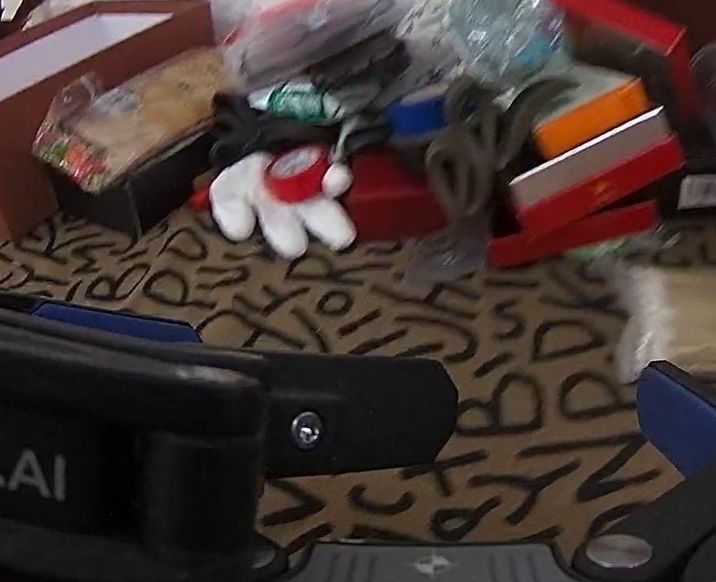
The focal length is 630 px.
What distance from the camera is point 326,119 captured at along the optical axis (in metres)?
0.44

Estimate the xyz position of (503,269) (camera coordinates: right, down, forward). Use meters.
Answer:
(0.086, -0.012, 0.373)

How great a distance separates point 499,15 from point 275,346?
210 millimetres

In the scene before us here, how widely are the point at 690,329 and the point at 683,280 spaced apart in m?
0.04

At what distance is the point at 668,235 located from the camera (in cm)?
35.6

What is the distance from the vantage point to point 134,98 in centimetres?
46.6

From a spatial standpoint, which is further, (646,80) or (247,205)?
(247,205)

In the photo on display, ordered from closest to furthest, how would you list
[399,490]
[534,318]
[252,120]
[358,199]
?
[399,490] < [534,318] < [358,199] < [252,120]

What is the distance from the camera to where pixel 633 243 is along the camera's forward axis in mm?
355

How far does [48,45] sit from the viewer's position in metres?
0.60

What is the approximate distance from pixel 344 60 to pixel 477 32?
0.15 m

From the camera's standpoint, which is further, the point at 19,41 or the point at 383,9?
the point at 19,41

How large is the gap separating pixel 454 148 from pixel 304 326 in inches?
5.06

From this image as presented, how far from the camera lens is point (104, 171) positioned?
40.8cm

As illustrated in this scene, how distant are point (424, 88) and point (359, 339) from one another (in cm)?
19.0

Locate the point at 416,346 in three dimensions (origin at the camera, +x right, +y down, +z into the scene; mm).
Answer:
(30, 29, 333)

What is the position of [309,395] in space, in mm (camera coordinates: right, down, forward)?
(-8, 16, 98)

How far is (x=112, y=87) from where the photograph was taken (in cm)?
48.5

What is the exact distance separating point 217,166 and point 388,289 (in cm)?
18.3

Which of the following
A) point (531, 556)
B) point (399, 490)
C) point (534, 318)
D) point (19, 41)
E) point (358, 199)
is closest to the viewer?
point (531, 556)

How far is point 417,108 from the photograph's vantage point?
1.308ft

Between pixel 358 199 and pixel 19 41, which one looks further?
pixel 19 41

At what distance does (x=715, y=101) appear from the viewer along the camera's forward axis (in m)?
0.36
